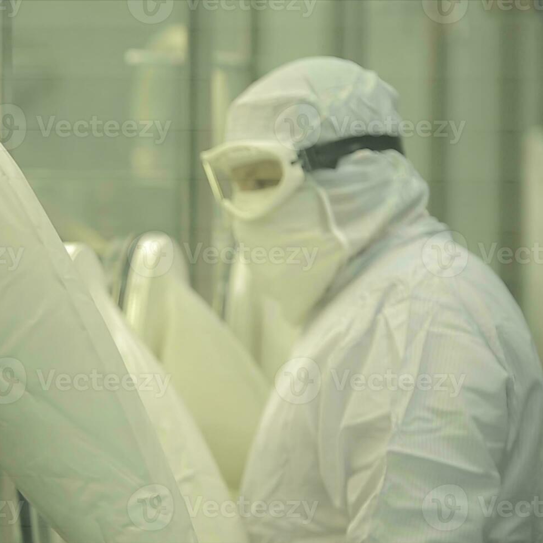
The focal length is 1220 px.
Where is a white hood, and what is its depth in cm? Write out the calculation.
Location: (331, 118)
Opposite edges: (275, 70), (424, 229)
Apparent size = √((424 − 275)² + (229 − 70)²) = 218 px
True size ≈ 23.9 cm
Distance = focal length × true size / apparent size = 1220 × 23.9 / 218 = 133.8 cm
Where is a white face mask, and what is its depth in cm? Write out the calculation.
Location: (291, 247)
Opposite edges: (272, 188), (310, 310)
Apparent size = √((310 − 272)² + (310 − 188)²) = 128 px
True size ≈ 14.7 cm
Distance = focal length × true size / apparent size = 1220 × 14.7 / 128 = 140.1 cm
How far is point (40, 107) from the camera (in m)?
1.066
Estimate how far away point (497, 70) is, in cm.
108.6
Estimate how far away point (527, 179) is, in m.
1.099
